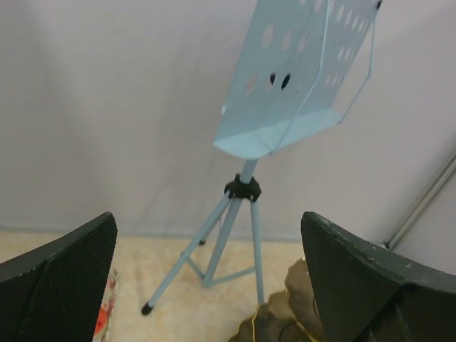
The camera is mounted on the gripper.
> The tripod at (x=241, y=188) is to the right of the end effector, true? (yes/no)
Yes.
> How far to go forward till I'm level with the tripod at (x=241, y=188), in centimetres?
Estimated 25.4 centimetres.
